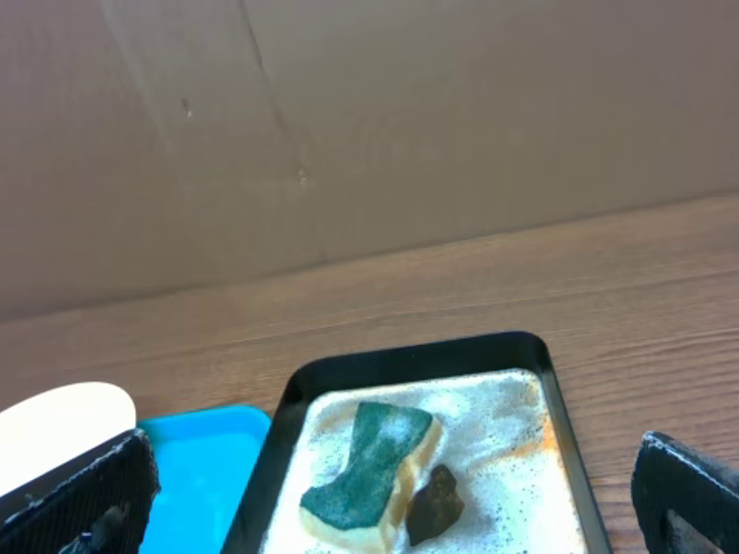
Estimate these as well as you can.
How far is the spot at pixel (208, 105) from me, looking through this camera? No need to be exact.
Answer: That's 0.57 m.
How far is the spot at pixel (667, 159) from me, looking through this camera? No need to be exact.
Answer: That's 0.54 m.
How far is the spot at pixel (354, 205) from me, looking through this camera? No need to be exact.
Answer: That's 0.61 m.
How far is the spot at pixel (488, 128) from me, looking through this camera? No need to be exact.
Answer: That's 0.55 m.
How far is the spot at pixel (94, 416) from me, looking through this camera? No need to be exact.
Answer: That's 0.41 m.
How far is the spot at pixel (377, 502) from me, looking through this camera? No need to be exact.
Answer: That's 0.27 m.
